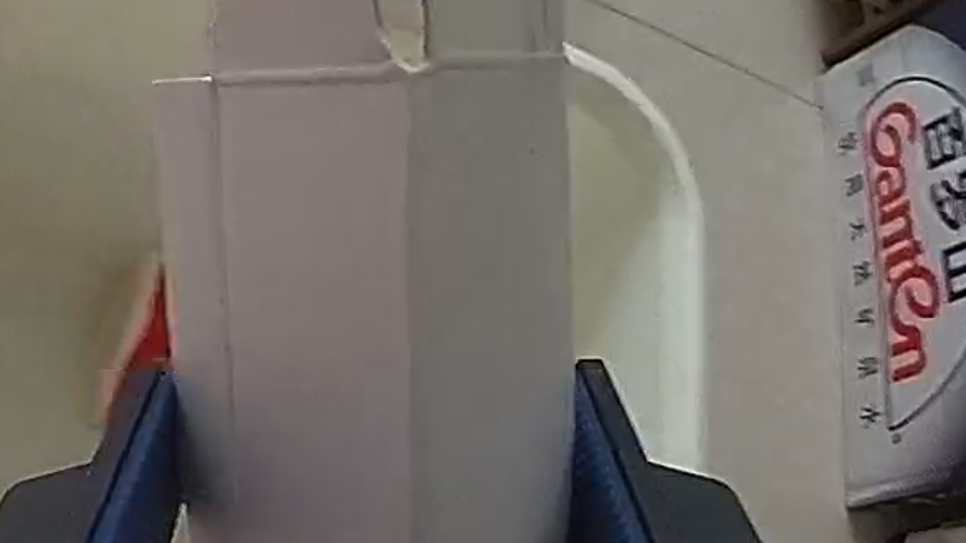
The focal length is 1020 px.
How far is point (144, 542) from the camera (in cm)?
9.5
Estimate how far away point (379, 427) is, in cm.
9.5
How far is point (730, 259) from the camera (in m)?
0.678
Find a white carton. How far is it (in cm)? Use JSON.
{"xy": [358, 216], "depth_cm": 9.5}
